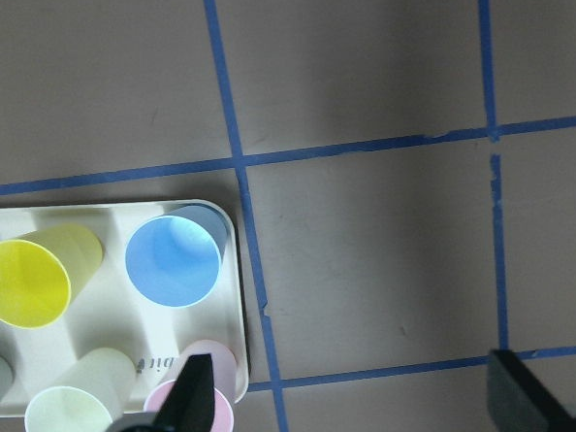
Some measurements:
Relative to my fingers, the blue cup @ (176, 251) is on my left.
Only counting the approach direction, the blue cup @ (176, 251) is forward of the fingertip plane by 258 mm.
